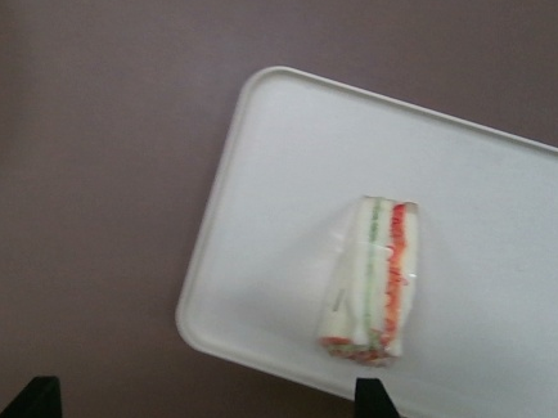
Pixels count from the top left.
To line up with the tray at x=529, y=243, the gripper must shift right.
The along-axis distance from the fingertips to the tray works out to 27 centimetres.
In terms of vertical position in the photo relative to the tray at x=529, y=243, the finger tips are further down.
